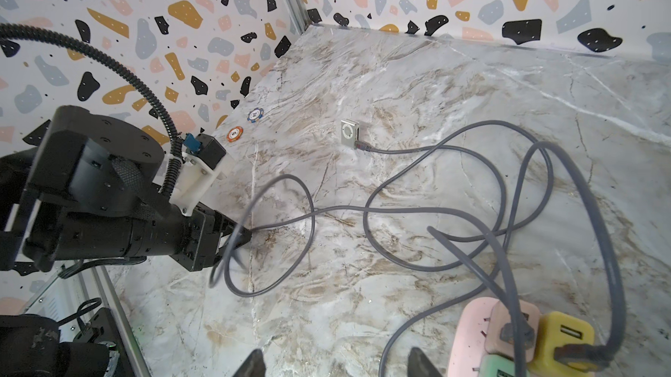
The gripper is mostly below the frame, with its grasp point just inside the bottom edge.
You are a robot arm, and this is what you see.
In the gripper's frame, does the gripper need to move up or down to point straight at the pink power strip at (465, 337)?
down
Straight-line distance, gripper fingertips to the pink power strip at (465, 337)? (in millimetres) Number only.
186
